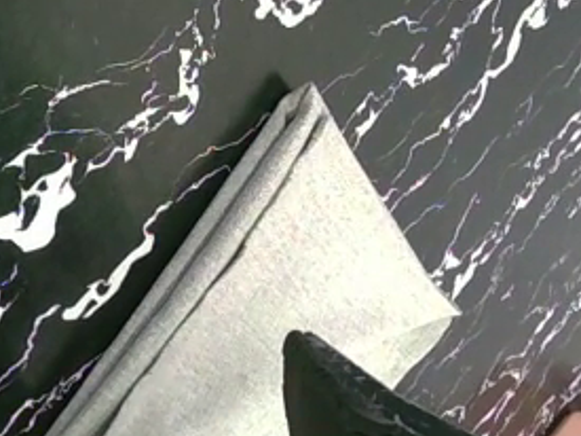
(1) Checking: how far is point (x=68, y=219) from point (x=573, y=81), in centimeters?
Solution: 42.0 cm.
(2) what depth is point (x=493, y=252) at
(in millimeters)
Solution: 618 mm.
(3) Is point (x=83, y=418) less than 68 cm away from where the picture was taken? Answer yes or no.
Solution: Yes.
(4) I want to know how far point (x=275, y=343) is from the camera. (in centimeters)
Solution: 44.2 cm.
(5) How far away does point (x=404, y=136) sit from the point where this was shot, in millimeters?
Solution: 474 mm.
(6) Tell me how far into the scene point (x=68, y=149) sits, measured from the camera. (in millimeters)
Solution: 300 mm.
